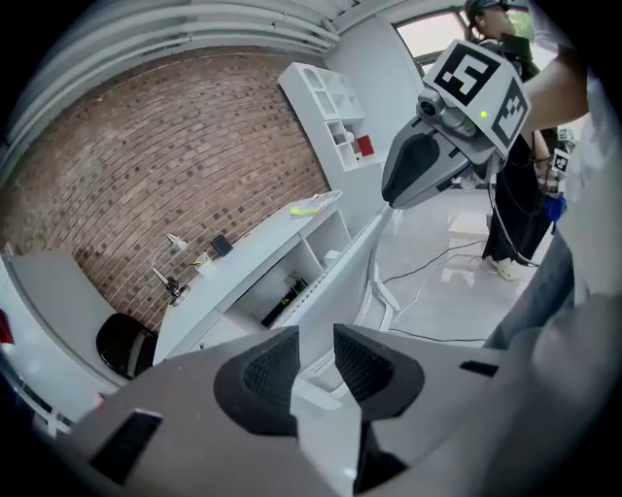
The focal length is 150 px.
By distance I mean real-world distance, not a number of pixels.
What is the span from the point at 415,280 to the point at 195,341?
1.33m

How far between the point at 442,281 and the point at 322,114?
5.433ft

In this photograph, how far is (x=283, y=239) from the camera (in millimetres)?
657

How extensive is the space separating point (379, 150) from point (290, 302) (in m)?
2.29

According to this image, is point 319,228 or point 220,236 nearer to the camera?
point 220,236

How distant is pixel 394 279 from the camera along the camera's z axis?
3.435 feet

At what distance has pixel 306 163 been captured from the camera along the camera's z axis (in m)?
1.37

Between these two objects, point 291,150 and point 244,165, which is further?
point 291,150

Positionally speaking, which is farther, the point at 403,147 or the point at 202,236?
the point at 202,236

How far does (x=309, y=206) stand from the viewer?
768mm

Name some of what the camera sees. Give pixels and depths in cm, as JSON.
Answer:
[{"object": "desk", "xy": [254, 253], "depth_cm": 67.2}]

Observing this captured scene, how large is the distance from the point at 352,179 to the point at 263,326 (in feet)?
5.15

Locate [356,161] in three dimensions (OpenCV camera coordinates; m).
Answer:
(0.445, -0.947, 1.405)

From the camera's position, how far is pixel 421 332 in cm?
67.7

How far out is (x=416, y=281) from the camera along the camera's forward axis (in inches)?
37.03

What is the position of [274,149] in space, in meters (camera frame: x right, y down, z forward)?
(-0.350, -0.878, 1.121)

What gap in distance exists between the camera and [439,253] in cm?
100.6

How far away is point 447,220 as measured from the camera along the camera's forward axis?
122.0 centimetres
